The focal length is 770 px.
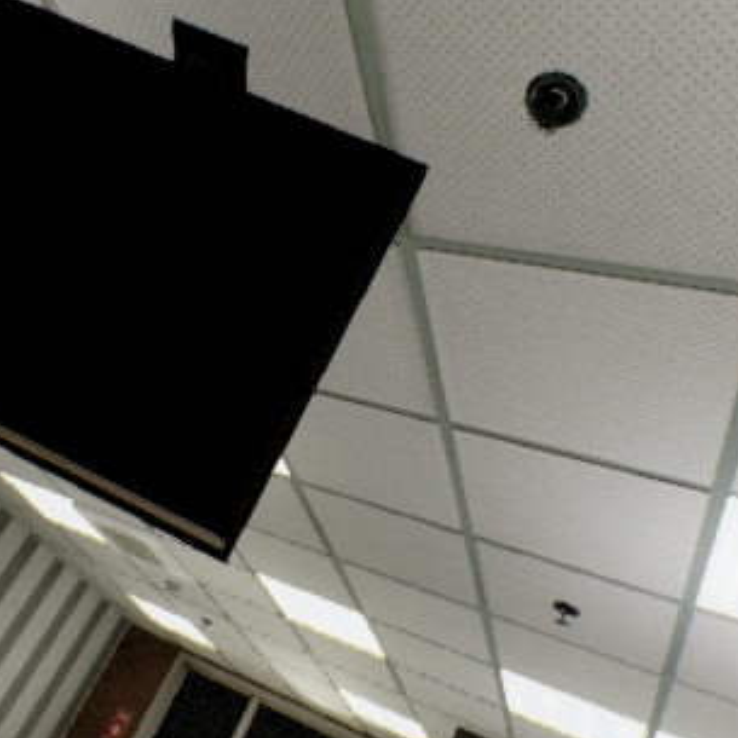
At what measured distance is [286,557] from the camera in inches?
218

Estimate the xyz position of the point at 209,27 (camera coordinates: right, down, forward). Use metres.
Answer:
(-0.43, -0.92, 2.02)

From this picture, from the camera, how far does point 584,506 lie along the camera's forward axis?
10.6 feet

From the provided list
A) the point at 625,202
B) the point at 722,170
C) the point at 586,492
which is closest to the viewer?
the point at 722,170

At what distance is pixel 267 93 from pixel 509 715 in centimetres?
570

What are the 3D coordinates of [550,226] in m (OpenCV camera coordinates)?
(0.48, -0.39, 2.12)

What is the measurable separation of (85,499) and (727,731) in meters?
5.08

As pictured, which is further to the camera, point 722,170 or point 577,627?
point 577,627

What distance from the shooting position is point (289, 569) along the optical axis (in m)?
5.75

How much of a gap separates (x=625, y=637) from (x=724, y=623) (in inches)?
27.0

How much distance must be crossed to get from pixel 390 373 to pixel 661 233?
50.2 inches

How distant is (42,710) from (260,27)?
1070cm

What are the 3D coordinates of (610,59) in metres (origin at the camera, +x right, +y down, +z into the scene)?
(0.51, -0.67, 1.68)

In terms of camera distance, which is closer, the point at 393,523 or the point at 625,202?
the point at 625,202

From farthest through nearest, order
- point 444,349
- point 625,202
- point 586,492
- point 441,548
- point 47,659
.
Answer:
point 47,659, point 441,548, point 586,492, point 444,349, point 625,202

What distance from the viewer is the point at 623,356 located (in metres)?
2.42

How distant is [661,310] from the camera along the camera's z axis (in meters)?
2.20

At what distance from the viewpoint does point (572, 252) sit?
216cm

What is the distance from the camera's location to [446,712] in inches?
284

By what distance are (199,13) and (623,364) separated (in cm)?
160

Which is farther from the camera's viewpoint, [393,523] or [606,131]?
[393,523]

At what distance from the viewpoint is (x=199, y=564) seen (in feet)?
22.4

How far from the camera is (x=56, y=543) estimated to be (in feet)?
29.7
